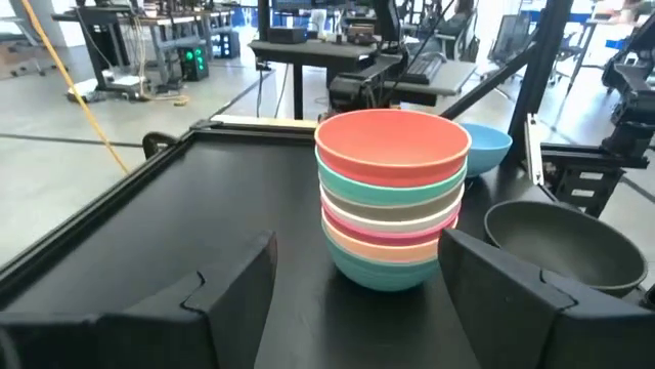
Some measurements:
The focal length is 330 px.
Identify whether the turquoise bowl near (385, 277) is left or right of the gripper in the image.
My answer: right.

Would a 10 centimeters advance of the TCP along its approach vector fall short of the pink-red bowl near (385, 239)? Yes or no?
Yes

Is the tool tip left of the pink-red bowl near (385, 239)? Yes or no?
Yes

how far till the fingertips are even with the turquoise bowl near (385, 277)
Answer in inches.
Roughly 7.6 inches.

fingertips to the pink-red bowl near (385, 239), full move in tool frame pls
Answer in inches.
Using the gripper's own axes, the move from the fingertips to the pink-red bowl near (385, 239) is 1.6 inches right, 3.8 inches down and 7.1 inches forward.

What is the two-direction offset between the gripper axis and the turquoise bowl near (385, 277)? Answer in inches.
Move the gripper 1.8 inches right and 5.8 inches down.

